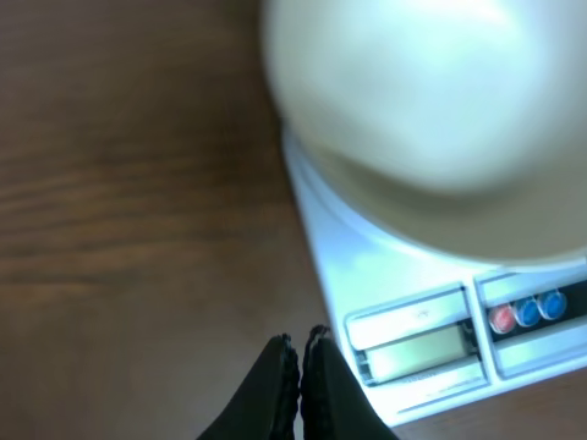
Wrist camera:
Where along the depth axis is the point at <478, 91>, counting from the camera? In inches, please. Looks like 7.9 in.
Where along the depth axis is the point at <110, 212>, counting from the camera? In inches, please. Looks like 9.1 in.
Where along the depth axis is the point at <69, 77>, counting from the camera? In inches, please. Looks like 9.5 in.
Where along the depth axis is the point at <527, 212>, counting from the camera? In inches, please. Looks like 6.5 in.
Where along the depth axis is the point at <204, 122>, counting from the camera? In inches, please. Looks like 9.4 in.
